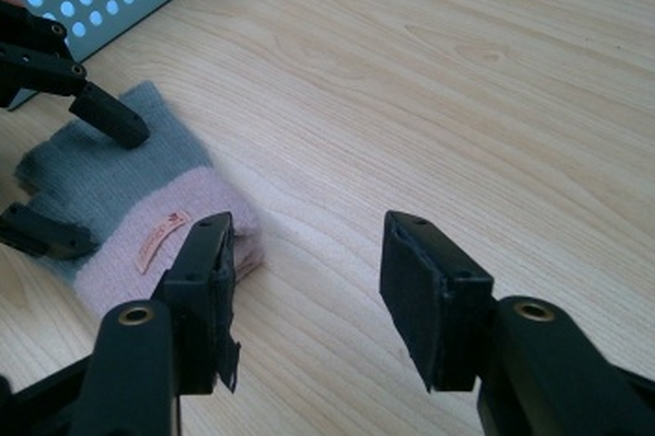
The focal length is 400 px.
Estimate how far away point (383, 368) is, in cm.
17.5
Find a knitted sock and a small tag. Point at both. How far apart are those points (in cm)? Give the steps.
Knitted sock: at (136, 184), depth ≈ 22.2 cm
Small tag: at (177, 219), depth ≈ 18.1 cm
Gap in the image plane ≈ 3.8 cm
Depth gap = 22.2 - 18.1 = 4.1 cm
Distance = √(gap in the image plane² + depth gap²) = √(3.8² + 4.1²) = 5.6 cm
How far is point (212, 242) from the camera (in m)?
0.088
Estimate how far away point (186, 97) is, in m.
0.271
